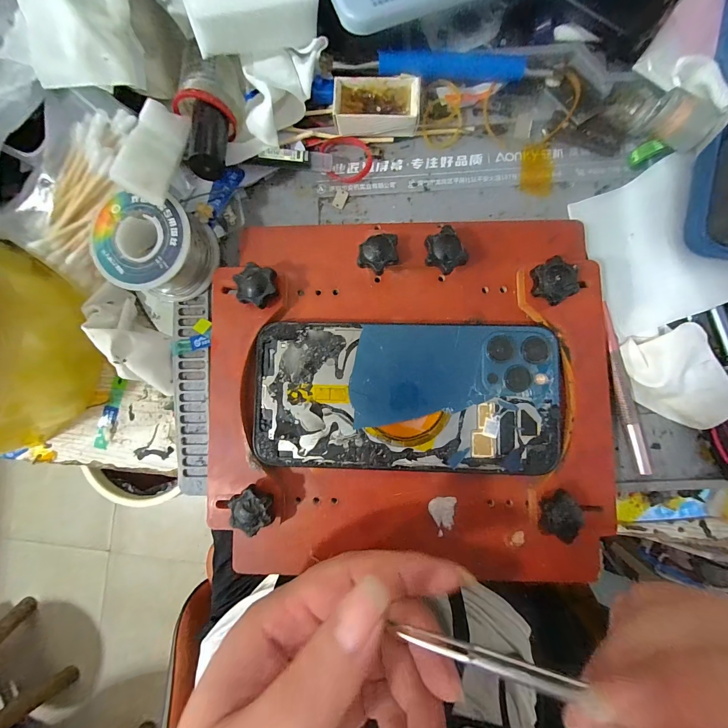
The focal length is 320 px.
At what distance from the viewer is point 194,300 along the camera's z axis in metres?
0.197

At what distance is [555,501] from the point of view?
0.155 metres

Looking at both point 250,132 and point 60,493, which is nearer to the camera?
point 250,132

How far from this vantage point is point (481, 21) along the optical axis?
18.6cm

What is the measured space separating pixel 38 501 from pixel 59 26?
134.4 centimetres

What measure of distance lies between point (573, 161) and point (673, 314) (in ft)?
0.347

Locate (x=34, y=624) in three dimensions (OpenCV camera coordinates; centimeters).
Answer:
(-94.2, 74.3, 91.1)

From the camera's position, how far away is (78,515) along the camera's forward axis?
0.976 m

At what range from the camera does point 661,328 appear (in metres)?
0.181

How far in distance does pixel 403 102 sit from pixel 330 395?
0.172 metres

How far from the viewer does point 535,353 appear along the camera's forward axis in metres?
0.167

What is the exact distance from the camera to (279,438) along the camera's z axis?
17.2cm

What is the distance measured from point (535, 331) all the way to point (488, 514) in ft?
0.333

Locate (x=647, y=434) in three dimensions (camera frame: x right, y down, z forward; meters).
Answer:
(0.162, 0.040, 0.182)

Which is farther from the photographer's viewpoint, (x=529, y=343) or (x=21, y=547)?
(x=21, y=547)

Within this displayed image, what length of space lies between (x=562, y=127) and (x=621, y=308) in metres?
0.112

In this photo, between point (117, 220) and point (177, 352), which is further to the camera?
point (177, 352)

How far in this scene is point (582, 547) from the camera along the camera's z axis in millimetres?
167

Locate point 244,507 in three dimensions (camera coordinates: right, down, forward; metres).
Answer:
(-0.060, 0.071, 0.159)

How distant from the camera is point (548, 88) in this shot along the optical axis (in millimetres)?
189

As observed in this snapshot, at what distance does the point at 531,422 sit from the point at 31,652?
1468mm
